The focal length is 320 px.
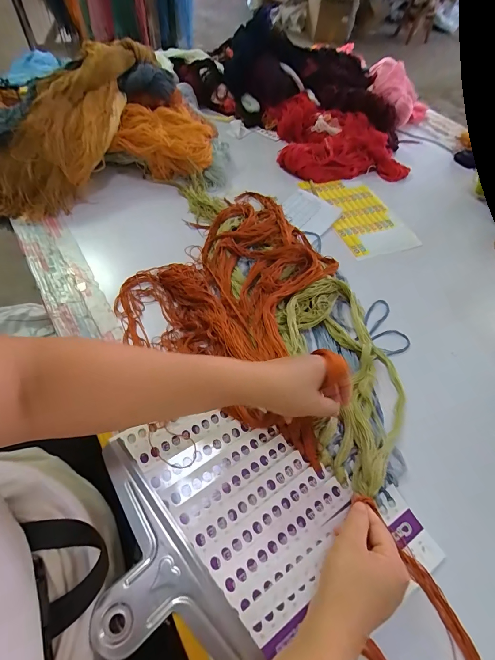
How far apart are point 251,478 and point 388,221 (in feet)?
1.894

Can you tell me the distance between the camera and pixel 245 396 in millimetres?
328

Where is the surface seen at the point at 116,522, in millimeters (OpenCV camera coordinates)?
(-162, 238, 396)

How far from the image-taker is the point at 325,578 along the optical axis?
28.4 cm

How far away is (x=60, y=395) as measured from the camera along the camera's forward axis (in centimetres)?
27.5

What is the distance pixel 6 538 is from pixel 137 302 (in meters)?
0.325

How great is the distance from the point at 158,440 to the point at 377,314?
385 millimetres

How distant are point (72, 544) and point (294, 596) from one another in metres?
0.222

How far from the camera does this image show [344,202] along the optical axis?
27.67 inches

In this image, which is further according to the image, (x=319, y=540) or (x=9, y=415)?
(x=319, y=540)

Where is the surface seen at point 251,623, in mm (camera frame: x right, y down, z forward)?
(4, 280, 306)

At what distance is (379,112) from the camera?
2.465 feet

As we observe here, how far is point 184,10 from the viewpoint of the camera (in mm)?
1358

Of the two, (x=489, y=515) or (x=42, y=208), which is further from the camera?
(x=42, y=208)

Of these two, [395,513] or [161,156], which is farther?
[161,156]

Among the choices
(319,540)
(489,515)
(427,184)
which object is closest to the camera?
(319,540)

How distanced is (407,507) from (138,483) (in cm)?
30.9

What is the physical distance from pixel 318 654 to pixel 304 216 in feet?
2.051

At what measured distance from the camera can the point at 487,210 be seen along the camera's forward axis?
718 millimetres

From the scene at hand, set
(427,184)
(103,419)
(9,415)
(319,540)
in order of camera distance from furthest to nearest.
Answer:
(427,184)
(319,540)
(103,419)
(9,415)

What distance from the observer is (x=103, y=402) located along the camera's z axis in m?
0.295

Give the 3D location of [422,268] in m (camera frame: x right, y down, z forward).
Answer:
(0.332, -0.117, 0.608)

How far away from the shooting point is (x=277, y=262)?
21.00 inches
